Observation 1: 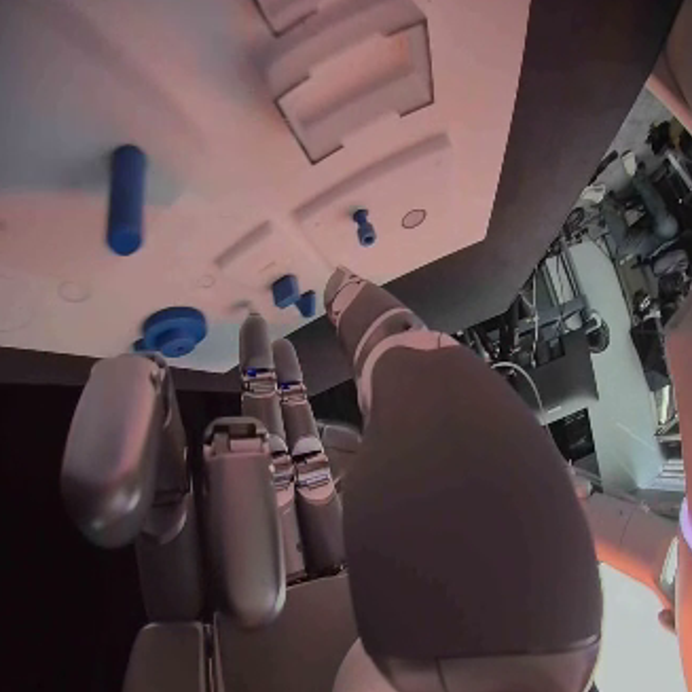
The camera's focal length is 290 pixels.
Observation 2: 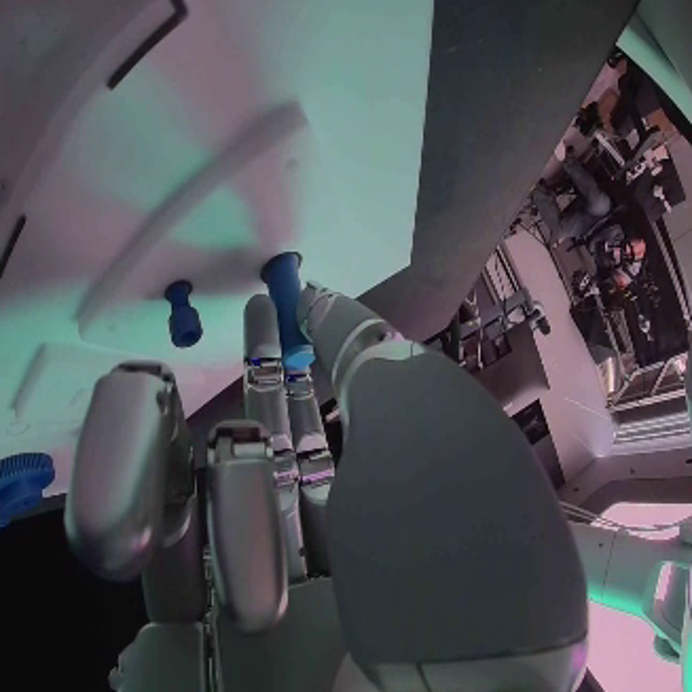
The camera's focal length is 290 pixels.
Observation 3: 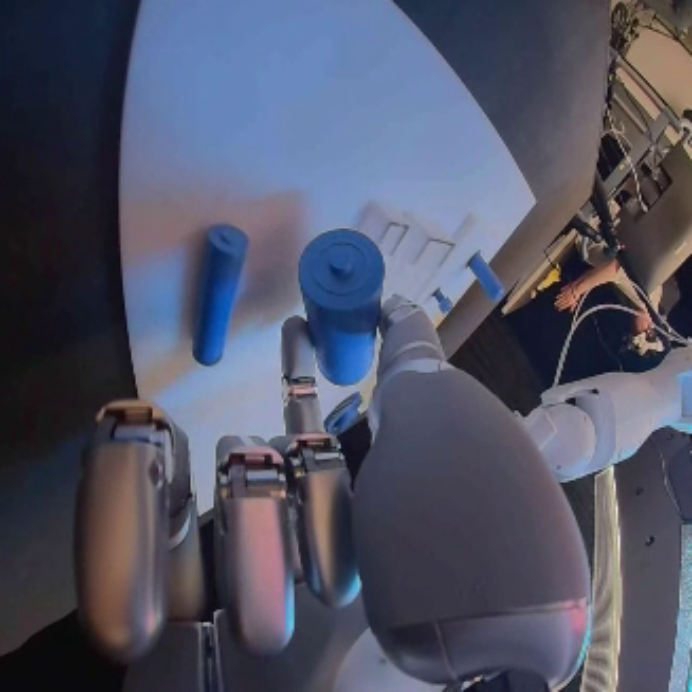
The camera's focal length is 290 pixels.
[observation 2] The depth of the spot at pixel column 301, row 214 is 12 centimetres.
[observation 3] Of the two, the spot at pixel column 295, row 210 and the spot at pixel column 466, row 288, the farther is the spot at pixel column 466, row 288.
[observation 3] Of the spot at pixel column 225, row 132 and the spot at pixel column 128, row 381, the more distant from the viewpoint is the spot at pixel column 128, row 381.
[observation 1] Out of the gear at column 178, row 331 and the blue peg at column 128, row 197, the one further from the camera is the gear.
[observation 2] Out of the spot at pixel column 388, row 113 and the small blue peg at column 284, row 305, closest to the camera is the spot at pixel column 388, row 113.
